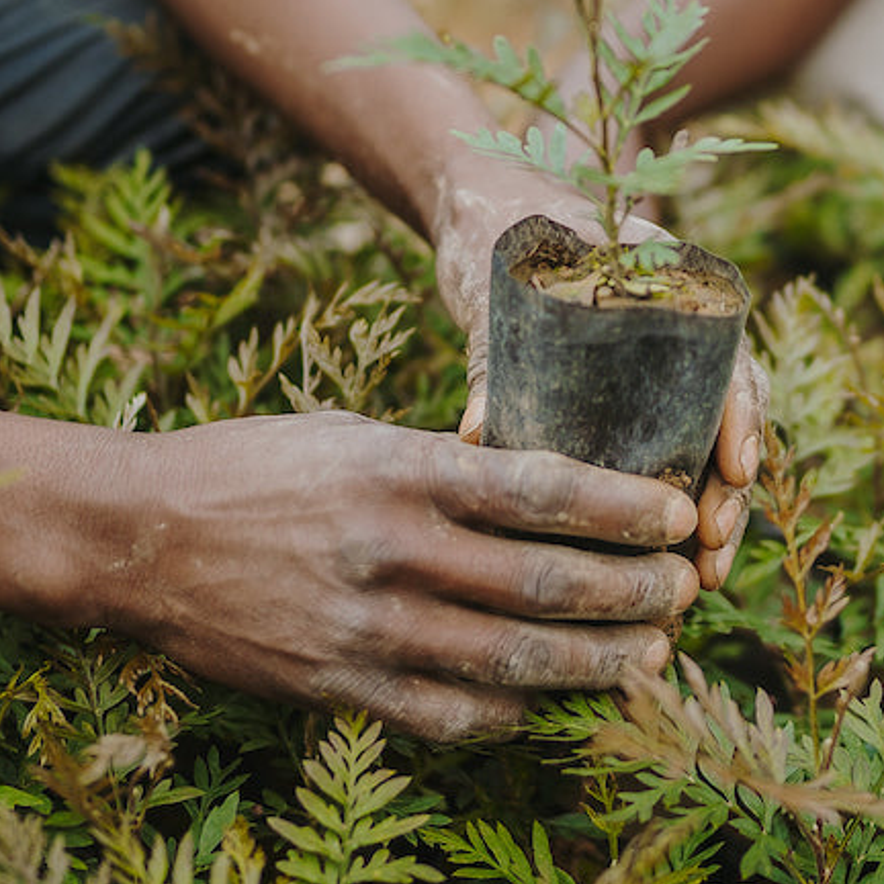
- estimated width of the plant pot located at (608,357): 7cm
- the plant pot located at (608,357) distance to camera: 52cm
